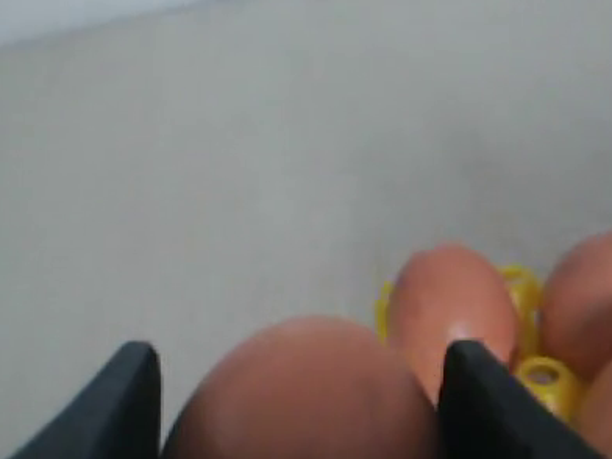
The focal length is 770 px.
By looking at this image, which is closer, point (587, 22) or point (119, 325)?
point (119, 325)

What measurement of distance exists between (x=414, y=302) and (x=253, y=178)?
0.738ft

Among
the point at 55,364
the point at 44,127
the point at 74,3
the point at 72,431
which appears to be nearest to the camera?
the point at 72,431

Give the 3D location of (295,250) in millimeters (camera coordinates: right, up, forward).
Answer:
(-5, -11, 387)

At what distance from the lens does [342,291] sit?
0.355 m

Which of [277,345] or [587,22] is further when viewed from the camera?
[587,22]

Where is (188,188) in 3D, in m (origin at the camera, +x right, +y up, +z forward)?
(-0.070, 0.025, 0.455)

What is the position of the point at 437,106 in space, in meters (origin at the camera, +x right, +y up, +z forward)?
(0.085, 0.079, 0.493)

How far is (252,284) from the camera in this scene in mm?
369

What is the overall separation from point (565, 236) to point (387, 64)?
0.788 ft

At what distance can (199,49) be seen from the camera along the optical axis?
64.4cm

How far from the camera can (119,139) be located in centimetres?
52.2

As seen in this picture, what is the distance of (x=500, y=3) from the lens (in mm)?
625

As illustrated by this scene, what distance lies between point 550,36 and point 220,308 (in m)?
0.344

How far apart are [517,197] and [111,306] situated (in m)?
0.210

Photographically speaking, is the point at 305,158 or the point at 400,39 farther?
the point at 400,39

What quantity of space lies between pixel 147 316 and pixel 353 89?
9.68 inches

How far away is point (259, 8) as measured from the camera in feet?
2.328

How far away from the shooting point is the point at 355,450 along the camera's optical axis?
0.097 m

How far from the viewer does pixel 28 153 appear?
52.4 cm

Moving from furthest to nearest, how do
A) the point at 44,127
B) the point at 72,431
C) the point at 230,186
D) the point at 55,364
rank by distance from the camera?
the point at 44,127
the point at 230,186
the point at 55,364
the point at 72,431

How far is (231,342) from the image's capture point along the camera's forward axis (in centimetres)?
33.7

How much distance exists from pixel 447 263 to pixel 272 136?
10.39 inches
